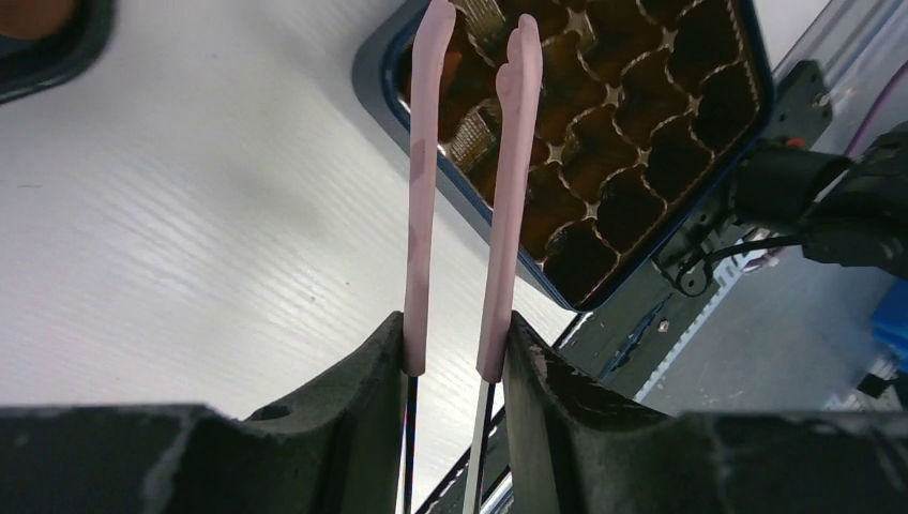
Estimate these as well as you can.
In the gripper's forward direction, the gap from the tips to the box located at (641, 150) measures 13 cm.
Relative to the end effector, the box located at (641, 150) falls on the right.
